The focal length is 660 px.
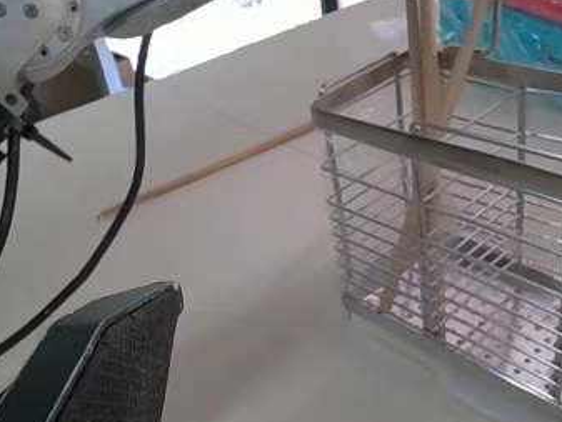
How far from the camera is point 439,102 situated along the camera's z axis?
0.33m

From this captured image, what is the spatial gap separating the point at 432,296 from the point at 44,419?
293 millimetres

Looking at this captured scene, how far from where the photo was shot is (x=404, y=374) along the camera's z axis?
0.35 metres

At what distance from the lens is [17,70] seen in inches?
10.76

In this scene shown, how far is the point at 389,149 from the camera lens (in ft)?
0.94

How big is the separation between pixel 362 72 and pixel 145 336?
0.871 feet

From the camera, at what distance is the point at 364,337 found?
1.233 ft

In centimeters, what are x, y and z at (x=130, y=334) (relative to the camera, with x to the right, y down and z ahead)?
(-1.9, 1.5, 8.2)

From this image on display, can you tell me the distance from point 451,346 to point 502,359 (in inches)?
1.08

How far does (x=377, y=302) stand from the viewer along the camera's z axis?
388mm

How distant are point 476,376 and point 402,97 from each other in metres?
0.15

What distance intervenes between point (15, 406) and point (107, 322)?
16mm

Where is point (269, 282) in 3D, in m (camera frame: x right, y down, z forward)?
(-0.007, 0.048, 0.433)

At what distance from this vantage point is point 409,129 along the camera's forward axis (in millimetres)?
339

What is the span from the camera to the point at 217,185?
55.5cm

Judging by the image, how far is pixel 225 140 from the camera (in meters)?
0.63

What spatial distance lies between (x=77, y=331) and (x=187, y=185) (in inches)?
19.30

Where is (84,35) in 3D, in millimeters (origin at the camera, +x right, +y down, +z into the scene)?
(-83, -74, 287)
